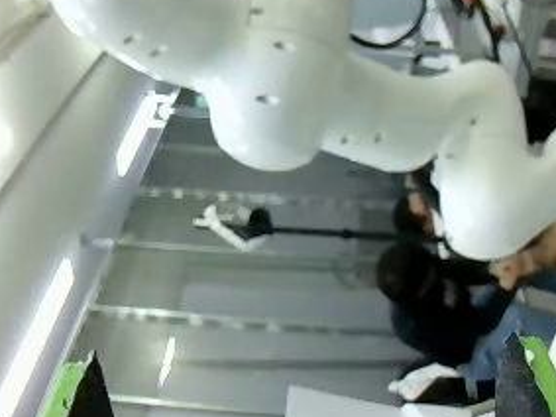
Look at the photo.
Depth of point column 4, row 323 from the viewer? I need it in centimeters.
302.5 cm

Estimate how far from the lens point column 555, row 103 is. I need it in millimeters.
1997 mm

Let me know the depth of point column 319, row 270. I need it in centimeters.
440.6 cm

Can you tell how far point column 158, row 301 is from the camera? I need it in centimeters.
411.5 cm

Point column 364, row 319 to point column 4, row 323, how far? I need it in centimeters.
204.6 cm

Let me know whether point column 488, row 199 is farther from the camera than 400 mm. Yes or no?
yes

